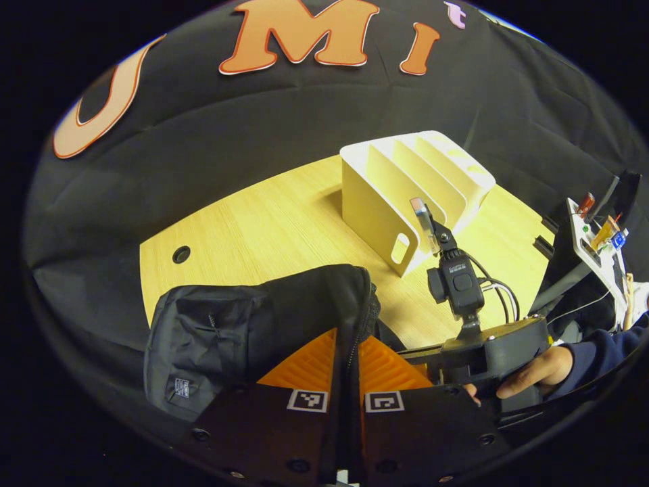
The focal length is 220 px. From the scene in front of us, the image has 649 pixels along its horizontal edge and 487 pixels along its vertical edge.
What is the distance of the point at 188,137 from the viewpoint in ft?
1.196

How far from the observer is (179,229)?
0.521 meters

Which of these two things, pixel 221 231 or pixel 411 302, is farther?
pixel 221 231

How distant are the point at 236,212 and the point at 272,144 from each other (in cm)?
23.3

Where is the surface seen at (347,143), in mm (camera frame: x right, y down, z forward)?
(71, -393, 668)

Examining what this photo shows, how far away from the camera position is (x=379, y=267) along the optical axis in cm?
43.9

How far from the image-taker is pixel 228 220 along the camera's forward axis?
1.759 ft

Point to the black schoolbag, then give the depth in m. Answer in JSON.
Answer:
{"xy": [230, 331], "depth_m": 0.266}

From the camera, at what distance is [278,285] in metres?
0.315

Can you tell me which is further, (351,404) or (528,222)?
(528,222)

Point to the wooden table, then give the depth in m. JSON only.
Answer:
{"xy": [265, 223], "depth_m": 0.523}

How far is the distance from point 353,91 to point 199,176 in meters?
0.507

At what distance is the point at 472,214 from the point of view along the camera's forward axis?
48.1cm

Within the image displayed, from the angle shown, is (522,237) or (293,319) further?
(522,237)

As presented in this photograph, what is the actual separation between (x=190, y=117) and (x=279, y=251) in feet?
1.351

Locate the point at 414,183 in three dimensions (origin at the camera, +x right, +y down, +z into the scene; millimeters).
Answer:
(166, -129, 365)

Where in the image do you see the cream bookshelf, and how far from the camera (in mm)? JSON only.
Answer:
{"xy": [414, 190], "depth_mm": 373}

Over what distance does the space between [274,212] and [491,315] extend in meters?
0.603

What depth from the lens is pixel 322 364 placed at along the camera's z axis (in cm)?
9.2

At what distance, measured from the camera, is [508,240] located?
18.59 inches
